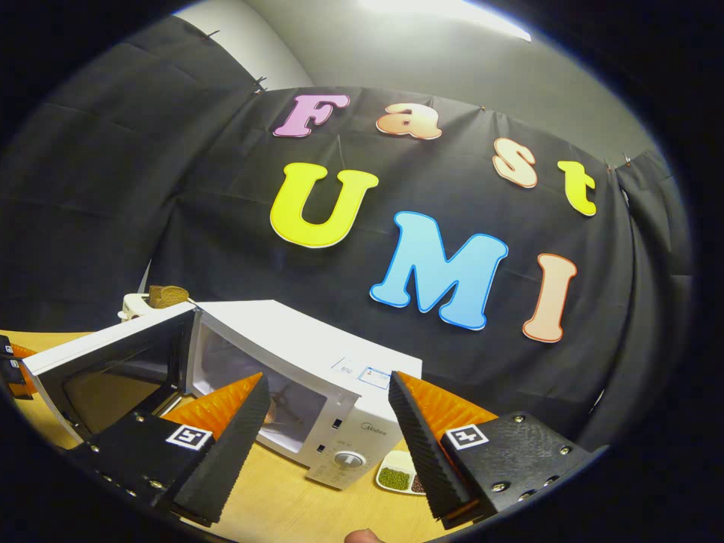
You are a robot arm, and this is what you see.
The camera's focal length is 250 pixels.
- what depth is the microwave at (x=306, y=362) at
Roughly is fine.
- roughly 30 centimeters
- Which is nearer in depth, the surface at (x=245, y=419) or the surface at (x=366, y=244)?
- the surface at (x=245, y=419)
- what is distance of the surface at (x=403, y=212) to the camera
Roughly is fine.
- roughly 68 centimeters
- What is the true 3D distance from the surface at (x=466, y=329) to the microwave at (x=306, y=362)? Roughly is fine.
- roughly 48 centimeters
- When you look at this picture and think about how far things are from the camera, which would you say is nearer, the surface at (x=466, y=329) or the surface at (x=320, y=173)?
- the surface at (x=466, y=329)
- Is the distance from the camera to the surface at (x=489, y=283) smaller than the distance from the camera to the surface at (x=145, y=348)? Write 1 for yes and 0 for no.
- 0
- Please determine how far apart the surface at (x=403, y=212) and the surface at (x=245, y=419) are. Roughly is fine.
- roughly 68 centimeters
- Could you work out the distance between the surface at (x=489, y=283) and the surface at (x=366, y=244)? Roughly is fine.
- roughly 38 centimeters
